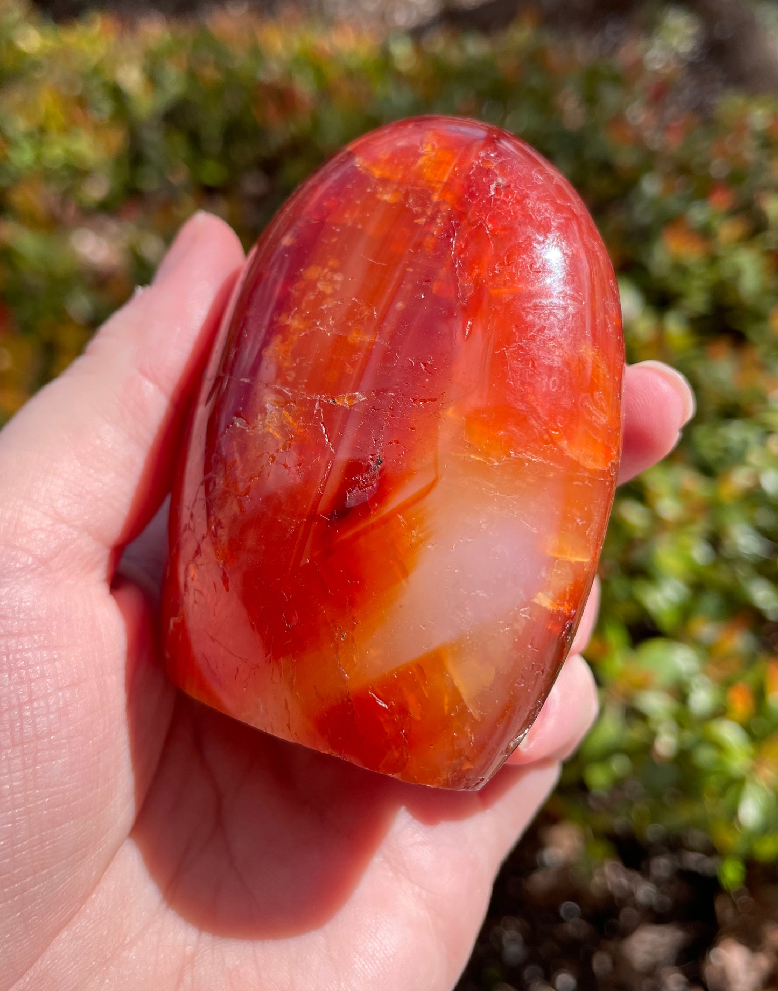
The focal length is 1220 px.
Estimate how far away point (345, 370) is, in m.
0.165
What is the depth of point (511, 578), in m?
0.161
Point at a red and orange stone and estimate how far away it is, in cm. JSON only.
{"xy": [402, 459], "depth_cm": 16.2}
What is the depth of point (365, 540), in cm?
16.1
